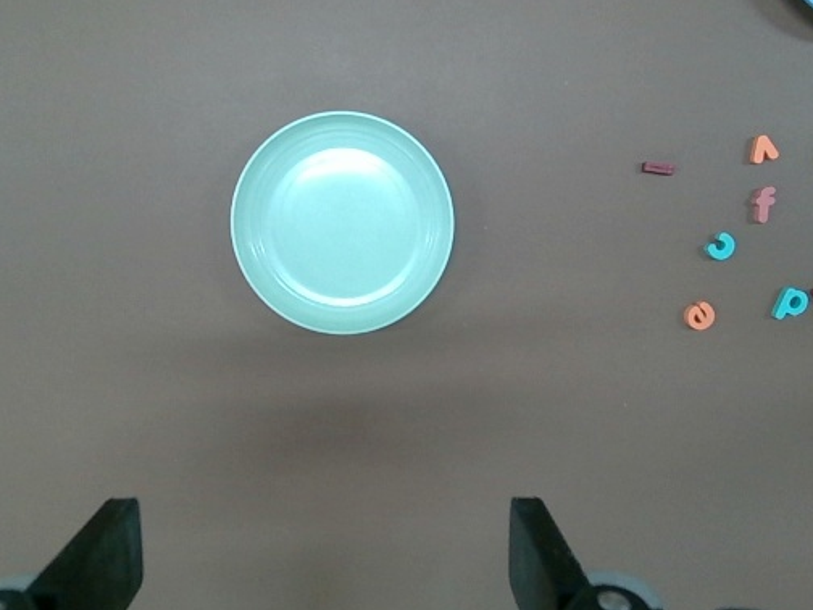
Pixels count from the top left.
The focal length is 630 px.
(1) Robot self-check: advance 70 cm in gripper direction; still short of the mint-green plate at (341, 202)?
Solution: no
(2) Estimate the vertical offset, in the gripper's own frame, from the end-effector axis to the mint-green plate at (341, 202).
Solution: 9.2 cm up
